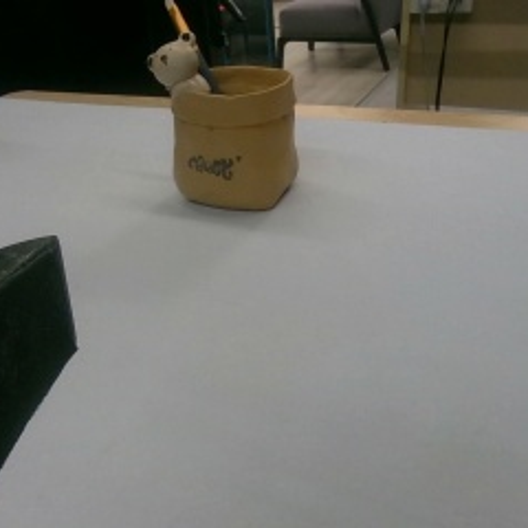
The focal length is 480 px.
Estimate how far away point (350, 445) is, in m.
0.169
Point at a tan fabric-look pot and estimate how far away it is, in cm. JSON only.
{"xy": [234, 124], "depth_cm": 28.2}
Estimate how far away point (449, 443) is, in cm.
16.6
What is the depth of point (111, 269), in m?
0.275
